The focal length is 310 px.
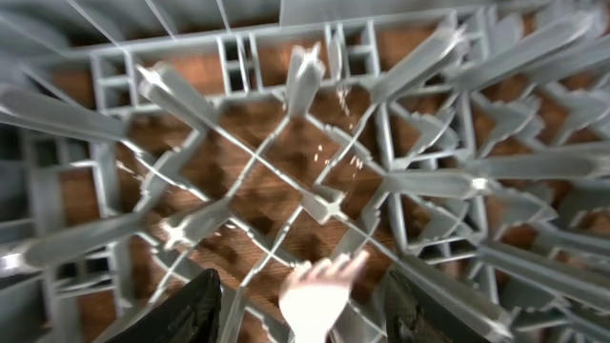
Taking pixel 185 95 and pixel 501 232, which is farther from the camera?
pixel 501 232

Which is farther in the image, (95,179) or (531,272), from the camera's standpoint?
(95,179)

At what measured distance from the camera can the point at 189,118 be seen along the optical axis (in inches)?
5.66

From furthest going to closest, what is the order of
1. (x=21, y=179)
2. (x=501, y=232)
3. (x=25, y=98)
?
(x=501, y=232), (x=21, y=179), (x=25, y=98)

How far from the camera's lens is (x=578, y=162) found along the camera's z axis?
12.0 cm

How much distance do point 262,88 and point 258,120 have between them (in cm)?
2.1

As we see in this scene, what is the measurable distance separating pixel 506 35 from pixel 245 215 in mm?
189

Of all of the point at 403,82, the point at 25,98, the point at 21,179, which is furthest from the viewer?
the point at 21,179

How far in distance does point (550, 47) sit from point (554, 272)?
0.098m

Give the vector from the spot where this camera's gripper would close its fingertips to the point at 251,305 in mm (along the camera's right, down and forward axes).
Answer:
(-29, 43, 83)

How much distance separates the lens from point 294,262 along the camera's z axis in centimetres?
18.3

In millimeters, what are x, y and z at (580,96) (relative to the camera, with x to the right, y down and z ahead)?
(171, -45, 188)

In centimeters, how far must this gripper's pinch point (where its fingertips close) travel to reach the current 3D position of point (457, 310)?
7.2

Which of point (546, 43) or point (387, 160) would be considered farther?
point (387, 160)

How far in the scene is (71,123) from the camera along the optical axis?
0.135 m

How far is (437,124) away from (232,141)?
0.113 metres

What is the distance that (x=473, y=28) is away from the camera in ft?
0.628

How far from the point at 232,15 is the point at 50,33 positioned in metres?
0.094

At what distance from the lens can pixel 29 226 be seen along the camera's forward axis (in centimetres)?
16.6

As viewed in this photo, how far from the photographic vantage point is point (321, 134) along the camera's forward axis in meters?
0.195

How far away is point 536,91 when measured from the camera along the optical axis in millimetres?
205

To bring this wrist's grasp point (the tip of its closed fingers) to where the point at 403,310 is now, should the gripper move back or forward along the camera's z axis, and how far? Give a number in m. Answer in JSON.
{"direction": "back", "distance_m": 0.018}

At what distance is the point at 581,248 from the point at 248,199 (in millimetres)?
199

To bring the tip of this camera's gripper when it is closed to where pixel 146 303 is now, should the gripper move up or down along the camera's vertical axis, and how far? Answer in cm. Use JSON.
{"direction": "down", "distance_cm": 4.3}

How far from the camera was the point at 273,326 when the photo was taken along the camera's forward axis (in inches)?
6.98

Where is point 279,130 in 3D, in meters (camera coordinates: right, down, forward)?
(-0.013, -0.023, 0.178)

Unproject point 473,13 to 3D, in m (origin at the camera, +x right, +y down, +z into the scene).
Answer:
(0.106, -0.097, 0.190)
